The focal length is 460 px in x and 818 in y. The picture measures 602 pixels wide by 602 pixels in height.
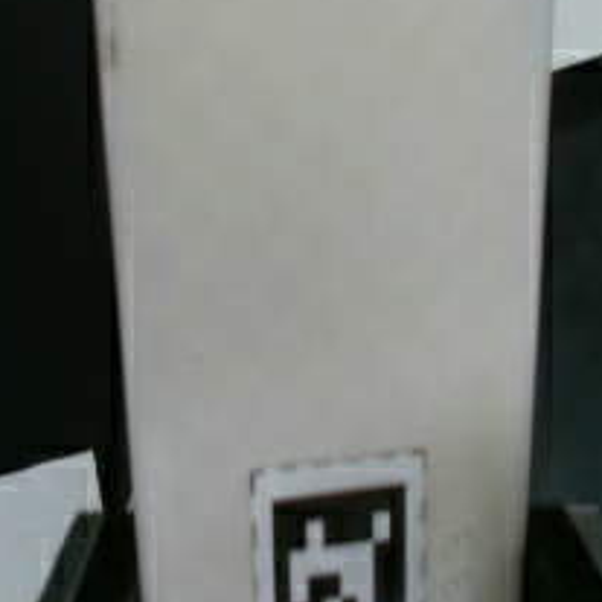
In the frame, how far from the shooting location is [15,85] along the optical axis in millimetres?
230

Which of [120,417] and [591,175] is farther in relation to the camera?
[120,417]

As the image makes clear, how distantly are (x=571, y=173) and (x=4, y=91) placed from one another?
28.2 centimetres

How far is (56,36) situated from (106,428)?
0.116m

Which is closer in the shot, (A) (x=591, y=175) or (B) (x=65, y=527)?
(A) (x=591, y=175)

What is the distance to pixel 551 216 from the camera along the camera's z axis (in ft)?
0.752

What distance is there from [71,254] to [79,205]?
0.63 inches

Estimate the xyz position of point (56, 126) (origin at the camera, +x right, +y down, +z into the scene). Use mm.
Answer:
(-123, -49, 232)

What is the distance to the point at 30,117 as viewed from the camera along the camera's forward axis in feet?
0.760

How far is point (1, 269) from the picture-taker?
24.3cm

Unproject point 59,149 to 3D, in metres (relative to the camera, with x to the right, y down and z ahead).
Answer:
(-0.122, -0.043, 0.233)

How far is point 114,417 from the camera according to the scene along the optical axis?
0.252 meters

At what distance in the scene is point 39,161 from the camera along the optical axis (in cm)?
23.4

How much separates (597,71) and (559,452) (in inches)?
4.33

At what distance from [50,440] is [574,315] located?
0.923 ft

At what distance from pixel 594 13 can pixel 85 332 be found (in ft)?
0.834

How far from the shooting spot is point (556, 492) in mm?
248

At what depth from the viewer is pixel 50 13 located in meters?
0.224

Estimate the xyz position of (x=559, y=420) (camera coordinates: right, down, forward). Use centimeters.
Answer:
(13.6, 3.5, 24.3)

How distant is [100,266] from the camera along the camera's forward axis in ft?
0.790

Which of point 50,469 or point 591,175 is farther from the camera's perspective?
point 50,469
